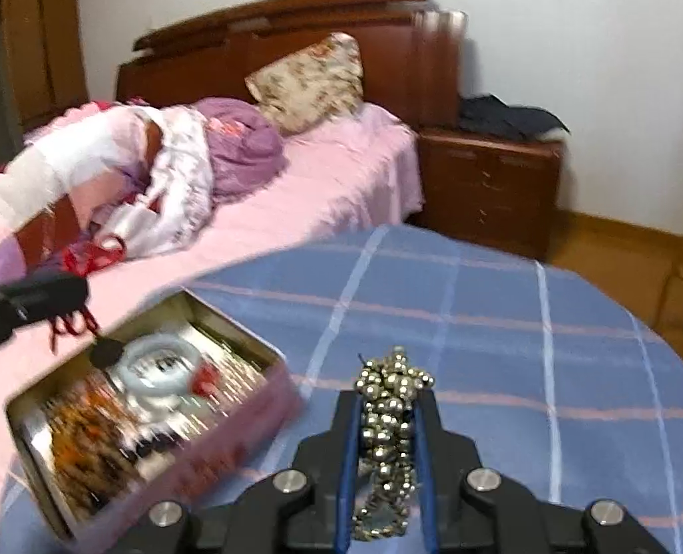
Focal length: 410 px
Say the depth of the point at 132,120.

That's 87.2 cm.

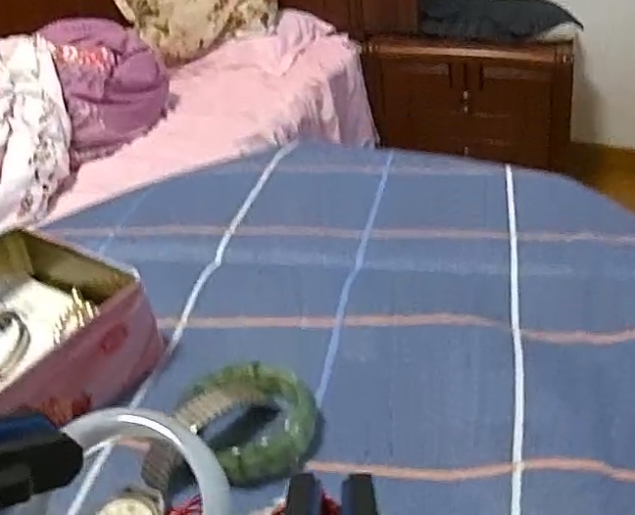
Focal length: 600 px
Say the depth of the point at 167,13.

That's 146.1 cm.

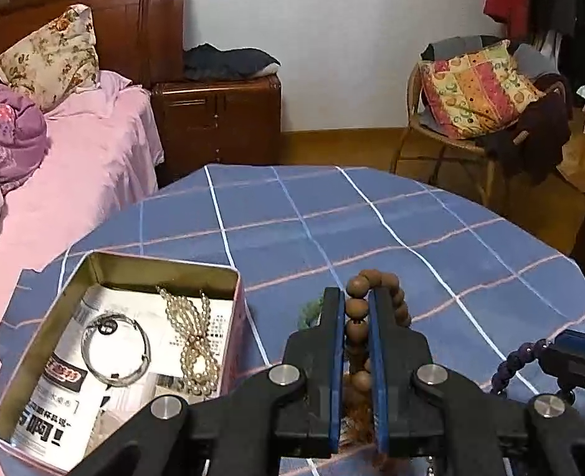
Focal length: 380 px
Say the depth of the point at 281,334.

That's 31.8 cm.

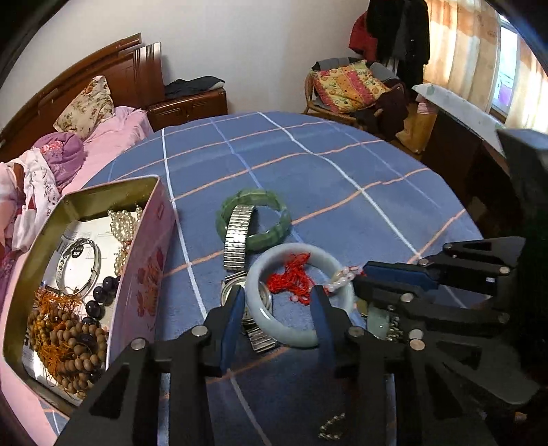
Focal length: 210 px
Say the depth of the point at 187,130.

That's 30.4 cm.

